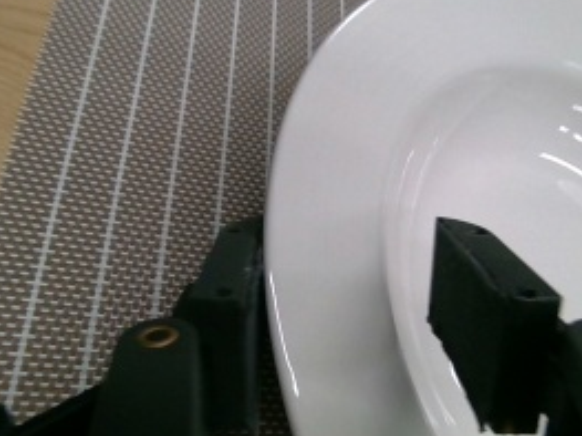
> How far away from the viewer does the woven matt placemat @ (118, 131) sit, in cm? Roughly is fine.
roughly 13 cm
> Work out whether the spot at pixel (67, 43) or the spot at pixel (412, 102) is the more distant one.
the spot at pixel (67, 43)
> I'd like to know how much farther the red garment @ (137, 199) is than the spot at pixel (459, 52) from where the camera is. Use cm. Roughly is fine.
no red garment in this image
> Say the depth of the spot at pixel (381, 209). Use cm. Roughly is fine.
roughly 10 cm
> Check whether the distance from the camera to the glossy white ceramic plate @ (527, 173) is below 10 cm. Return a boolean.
false
